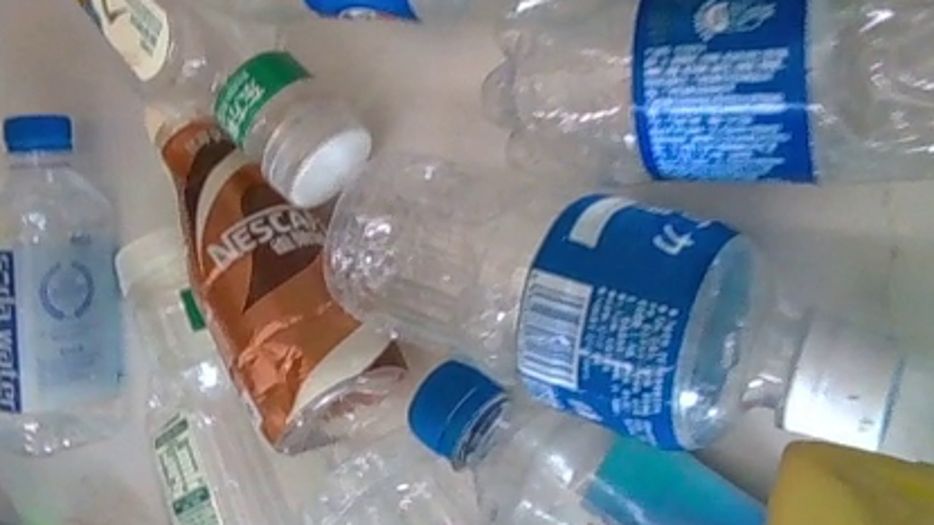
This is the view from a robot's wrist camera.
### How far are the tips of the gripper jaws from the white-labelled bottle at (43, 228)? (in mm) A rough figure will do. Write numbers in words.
Three hundred fifty-eight millimetres.

